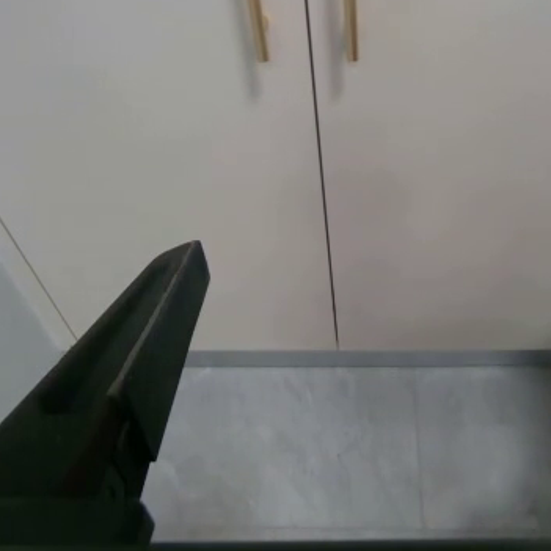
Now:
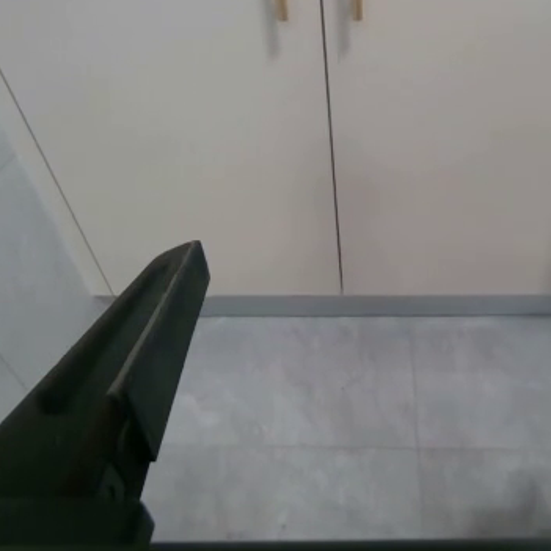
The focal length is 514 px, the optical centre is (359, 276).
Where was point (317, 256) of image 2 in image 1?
[310, 312]
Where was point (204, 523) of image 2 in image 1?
out of view
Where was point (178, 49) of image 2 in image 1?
[141, 91]
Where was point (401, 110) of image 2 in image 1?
[405, 158]
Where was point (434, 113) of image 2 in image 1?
[443, 162]
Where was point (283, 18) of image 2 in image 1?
[264, 57]
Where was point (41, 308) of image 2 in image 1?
out of view
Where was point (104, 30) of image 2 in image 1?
[53, 70]
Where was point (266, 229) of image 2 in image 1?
[251, 284]
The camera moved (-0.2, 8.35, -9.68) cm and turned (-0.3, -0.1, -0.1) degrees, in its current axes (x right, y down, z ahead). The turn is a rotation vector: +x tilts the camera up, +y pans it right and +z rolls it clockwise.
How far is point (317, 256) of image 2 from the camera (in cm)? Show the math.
Same point in image 1: (310, 312)
Lens distortion: small
Without the rotation = (310, 312) rotated by (0.3, 0.1, 0.1) degrees = (311, 309)
Parallax in y = 309 − 256 = 53 px
Pixels from centre = 309 − 276 = 33 px
Depth = (focal length × move down − pixels from centre × move ahead) ÷ parallax = (514 × 8.35 − 33 × (-9.68)) ÷ 53 = (4291.9 − (-319.44)) ÷ 53 = 4611.34 ÷ 53 = 87.0 cm
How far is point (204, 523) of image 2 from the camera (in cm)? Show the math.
Same point in image 1: out of view, so can't triangulate
Depth ≈ 75.9 cm
